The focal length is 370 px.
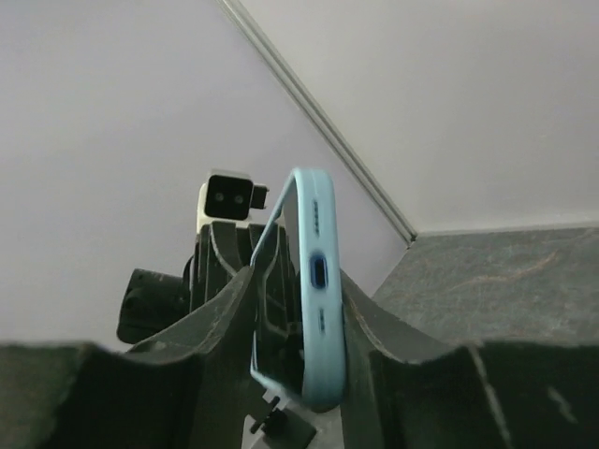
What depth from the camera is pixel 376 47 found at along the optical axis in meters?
0.639

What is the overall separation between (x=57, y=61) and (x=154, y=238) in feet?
1.220

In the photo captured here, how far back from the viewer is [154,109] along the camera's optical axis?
28.84 inches

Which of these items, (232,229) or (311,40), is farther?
(311,40)

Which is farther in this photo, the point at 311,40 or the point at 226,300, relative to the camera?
the point at 311,40

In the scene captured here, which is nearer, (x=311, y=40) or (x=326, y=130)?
(x=311, y=40)

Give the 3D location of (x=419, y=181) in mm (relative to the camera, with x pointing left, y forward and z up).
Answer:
(-268, 803, 95)

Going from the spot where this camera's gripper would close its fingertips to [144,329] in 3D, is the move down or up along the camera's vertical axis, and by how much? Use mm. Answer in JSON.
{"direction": "down", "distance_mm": 77}

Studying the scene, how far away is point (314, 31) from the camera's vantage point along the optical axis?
71.5 centimetres

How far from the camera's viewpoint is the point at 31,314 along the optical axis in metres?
0.629

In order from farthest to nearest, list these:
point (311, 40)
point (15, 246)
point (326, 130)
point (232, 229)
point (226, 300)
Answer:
1. point (326, 130)
2. point (311, 40)
3. point (15, 246)
4. point (232, 229)
5. point (226, 300)

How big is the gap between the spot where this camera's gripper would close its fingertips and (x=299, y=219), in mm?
42

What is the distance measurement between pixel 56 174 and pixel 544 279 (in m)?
0.828

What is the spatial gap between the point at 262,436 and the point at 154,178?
1.768 feet

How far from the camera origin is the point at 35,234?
0.639m

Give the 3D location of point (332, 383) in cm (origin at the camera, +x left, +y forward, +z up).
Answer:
(-1.0, 10.0, -4.3)

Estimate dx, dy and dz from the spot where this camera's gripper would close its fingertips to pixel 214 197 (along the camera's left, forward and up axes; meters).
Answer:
(0.074, 0.184, 0.046)

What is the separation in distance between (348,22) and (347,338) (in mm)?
676

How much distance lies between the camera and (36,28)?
65.9cm

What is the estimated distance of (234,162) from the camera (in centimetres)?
79.2

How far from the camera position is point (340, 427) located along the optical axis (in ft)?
1.885

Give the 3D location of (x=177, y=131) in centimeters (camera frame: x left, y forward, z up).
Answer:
(24.7, 74.8, 19.3)

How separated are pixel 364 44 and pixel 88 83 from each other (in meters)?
0.522

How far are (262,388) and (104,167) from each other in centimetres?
50.1

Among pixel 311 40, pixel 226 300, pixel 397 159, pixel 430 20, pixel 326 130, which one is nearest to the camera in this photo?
pixel 226 300

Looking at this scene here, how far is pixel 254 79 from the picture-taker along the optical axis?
0.822 meters

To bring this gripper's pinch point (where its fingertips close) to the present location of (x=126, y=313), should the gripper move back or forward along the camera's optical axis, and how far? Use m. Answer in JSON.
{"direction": "forward", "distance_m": 0.186}
